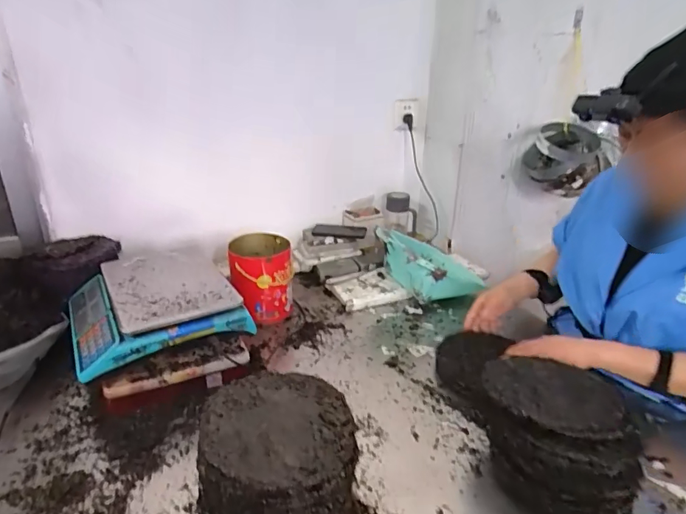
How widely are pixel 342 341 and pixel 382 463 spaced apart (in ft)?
1.156

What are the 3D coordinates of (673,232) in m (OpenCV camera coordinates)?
(0.575, -0.043, 0.823)

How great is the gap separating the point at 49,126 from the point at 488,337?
1.232 metres

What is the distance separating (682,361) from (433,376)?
416 millimetres

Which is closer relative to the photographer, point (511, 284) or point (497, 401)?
point (497, 401)

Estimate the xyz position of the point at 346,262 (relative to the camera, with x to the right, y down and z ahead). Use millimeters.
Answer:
(8, 18, 1358)

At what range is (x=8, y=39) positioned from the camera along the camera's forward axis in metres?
1.020

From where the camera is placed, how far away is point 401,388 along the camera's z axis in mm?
915

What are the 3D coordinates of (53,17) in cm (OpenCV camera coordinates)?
(-63.9, -53.0, 96.6)

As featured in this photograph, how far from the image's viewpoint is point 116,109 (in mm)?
1086

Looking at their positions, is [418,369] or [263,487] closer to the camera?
[263,487]

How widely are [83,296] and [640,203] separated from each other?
3.835ft

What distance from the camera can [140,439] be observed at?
76.3 cm

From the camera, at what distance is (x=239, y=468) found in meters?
0.497

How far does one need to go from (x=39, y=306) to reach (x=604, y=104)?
1.155 m

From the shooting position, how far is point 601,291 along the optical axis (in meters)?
0.905

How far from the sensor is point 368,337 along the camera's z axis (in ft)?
3.592

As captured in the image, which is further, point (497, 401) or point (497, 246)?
point (497, 246)

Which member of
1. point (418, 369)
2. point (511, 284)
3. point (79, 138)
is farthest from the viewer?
point (79, 138)

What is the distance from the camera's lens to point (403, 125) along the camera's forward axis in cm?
137.7

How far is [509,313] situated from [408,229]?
1.603ft

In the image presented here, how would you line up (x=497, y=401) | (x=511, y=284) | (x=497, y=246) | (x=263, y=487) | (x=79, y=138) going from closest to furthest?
(x=263, y=487) → (x=497, y=401) → (x=511, y=284) → (x=79, y=138) → (x=497, y=246)

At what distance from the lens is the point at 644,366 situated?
2.669 ft
